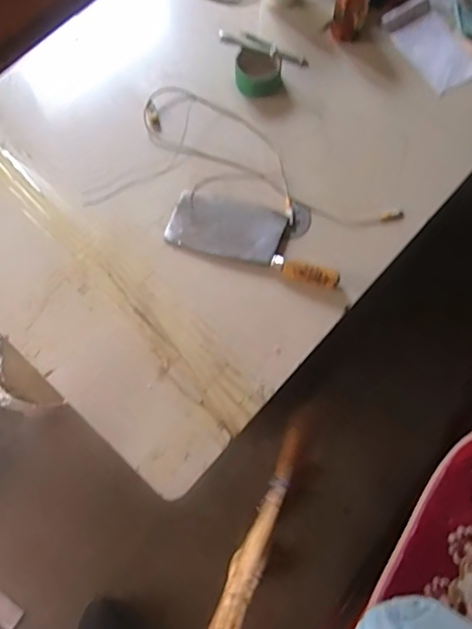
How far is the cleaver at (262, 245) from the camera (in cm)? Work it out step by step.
Edges: (165, 227), (340, 276)
True size ~ 30.2 cm
Size in pixels = sqrt((340 - 165)**2 + (276 - 227)**2) = 182 px
Focal length ~ 500 px
Distance = focal length * true size / size in pixels = 500 * 30.2 / 182 = 83.0 cm
